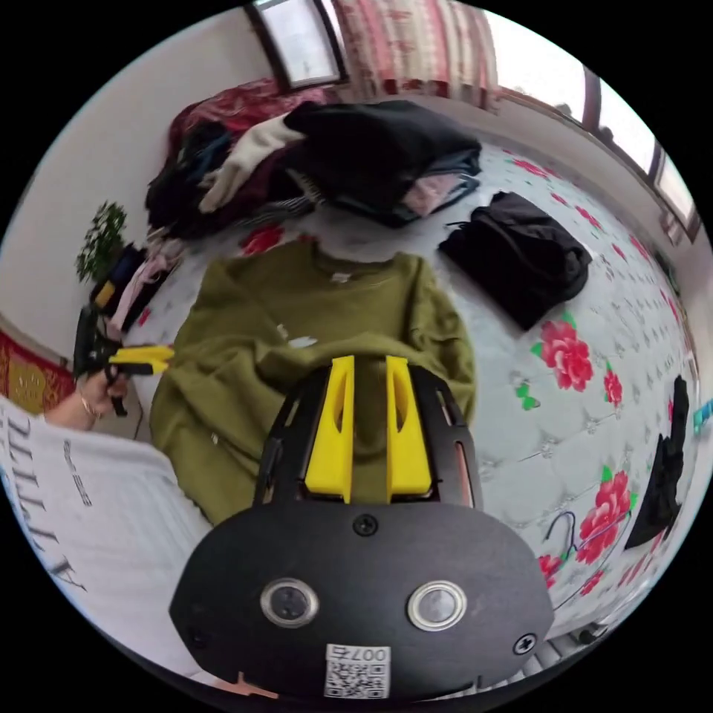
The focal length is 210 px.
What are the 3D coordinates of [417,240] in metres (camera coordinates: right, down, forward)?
(0.117, -0.245, 0.360)

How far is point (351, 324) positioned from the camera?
0.302m

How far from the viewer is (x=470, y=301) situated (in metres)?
0.301

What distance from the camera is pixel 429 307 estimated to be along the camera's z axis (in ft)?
0.940

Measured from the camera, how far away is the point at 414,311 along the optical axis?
28.3 centimetres

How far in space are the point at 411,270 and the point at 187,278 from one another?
62.5cm

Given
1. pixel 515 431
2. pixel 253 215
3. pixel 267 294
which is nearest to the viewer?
pixel 515 431

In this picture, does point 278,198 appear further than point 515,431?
Yes

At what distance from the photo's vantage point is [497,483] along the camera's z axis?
0.212 m

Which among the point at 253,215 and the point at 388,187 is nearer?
the point at 388,187

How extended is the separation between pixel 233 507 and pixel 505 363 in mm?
459

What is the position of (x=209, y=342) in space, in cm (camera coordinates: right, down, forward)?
(-27.4, -4.0, 32.3)

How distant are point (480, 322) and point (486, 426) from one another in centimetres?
15.6

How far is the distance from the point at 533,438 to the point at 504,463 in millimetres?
58

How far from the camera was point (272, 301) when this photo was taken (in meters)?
0.344

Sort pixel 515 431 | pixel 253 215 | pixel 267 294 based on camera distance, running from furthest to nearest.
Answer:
1. pixel 253 215
2. pixel 267 294
3. pixel 515 431

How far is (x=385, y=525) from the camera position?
1.73 inches

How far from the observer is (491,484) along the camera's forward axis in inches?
8.39

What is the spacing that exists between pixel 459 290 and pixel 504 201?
271mm

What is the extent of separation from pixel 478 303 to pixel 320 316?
0.844 ft

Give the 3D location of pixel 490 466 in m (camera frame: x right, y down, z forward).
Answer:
(0.174, 0.134, 0.222)

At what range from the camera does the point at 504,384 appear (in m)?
0.252
